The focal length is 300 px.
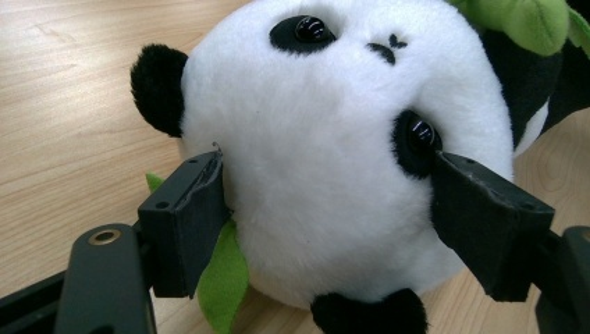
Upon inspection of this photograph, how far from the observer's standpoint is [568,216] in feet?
0.758

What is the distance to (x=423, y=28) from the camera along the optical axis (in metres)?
0.097

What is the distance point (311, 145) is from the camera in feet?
0.317

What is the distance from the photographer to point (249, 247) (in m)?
0.106

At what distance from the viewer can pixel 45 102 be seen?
167 millimetres

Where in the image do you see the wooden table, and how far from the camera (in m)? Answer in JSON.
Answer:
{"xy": [61, 105], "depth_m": 0.169}

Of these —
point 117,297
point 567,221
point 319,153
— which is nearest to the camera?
point 117,297

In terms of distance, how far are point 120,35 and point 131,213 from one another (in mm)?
151

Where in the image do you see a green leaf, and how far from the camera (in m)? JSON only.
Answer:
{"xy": [224, 283], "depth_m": 0.109}

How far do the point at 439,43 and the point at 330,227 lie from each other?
0.225ft

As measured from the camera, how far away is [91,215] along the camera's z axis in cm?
13.7

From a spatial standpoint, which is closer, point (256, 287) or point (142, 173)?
point (256, 287)

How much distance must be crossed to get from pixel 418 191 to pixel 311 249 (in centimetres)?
4.0

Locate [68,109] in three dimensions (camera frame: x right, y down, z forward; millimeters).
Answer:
(-127, -33, 169)

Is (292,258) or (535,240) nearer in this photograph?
(535,240)

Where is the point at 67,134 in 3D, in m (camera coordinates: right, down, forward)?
(-0.121, -0.018, 0.159)

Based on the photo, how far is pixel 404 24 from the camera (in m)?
0.097

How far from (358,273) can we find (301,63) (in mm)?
69

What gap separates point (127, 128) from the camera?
17.1 centimetres
